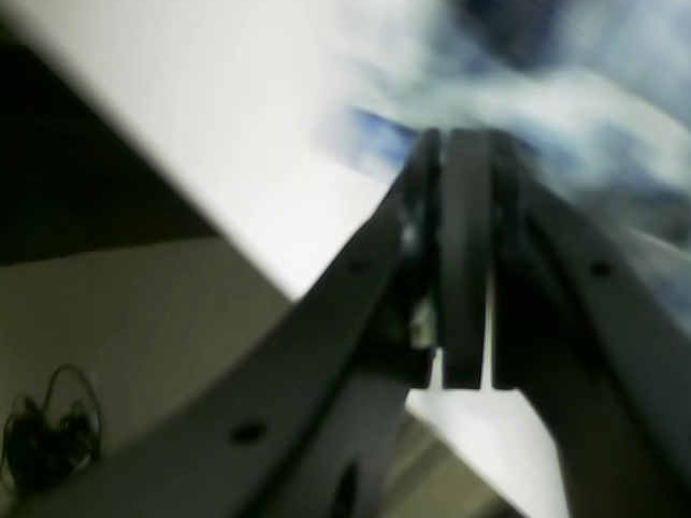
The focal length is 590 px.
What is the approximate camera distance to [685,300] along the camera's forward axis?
17.0 cm

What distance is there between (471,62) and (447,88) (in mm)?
14

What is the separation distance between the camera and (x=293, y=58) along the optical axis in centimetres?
26.7

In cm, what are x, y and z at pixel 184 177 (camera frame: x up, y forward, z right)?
(4.3, 32.8, -8.0)

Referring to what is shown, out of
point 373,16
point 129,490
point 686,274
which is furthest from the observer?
point 373,16

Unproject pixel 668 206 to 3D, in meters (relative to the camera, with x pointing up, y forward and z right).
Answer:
(0.016, 0.170, 0.102)

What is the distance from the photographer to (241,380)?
0.227ft

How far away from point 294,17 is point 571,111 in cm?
13.4

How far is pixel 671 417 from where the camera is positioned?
5.4 cm

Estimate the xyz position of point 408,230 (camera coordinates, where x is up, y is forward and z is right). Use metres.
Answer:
(0.004, 0.092, 0.010)

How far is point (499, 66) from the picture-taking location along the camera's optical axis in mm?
203

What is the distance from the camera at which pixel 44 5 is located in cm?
38.5

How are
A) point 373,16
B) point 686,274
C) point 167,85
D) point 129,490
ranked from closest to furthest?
point 129,490
point 686,274
point 373,16
point 167,85

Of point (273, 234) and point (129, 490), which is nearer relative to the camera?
point (129, 490)

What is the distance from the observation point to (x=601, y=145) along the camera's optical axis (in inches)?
7.18

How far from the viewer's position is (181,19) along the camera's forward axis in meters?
0.31

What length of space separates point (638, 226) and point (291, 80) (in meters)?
0.17

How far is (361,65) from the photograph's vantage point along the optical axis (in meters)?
0.24

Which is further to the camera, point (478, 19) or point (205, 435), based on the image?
point (478, 19)

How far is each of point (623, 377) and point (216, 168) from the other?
27.3 centimetres

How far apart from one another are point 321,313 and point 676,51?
0.15 meters

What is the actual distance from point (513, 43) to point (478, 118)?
3.0 cm

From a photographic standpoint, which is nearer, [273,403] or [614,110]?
[273,403]
